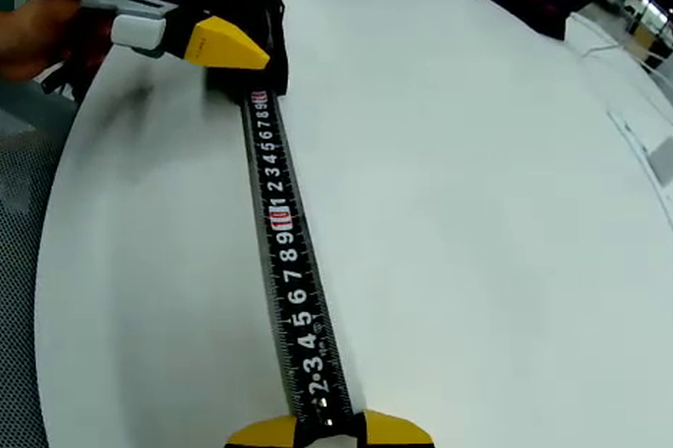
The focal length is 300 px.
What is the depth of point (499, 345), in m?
0.129
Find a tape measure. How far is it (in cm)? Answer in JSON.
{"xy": [302, 328], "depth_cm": 11.8}
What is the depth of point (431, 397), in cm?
12.4
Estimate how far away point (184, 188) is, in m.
0.167
